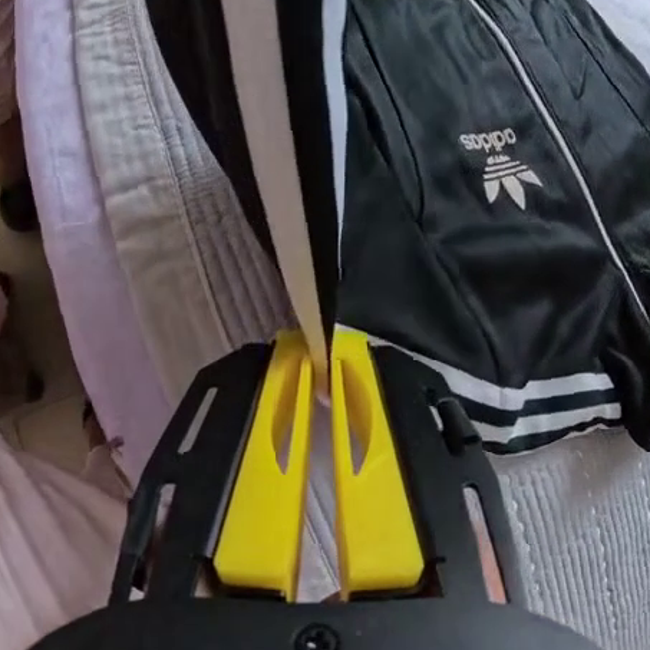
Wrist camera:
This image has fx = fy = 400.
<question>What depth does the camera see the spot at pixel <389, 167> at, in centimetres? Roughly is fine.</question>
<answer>The depth is 22 centimetres.</answer>
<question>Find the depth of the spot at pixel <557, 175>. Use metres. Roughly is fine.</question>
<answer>Roughly 0.26 metres from the viewpoint.</answer>
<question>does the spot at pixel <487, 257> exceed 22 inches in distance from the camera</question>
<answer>No.</answer>
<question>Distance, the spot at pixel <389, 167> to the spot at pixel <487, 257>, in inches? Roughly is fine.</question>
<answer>Roughly 3 inches.</answer>
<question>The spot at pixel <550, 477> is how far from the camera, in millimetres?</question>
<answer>Roughly 228 millimetres.</answer>
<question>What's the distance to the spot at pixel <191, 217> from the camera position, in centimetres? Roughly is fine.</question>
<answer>The depth is 21 centimetres.</answer>
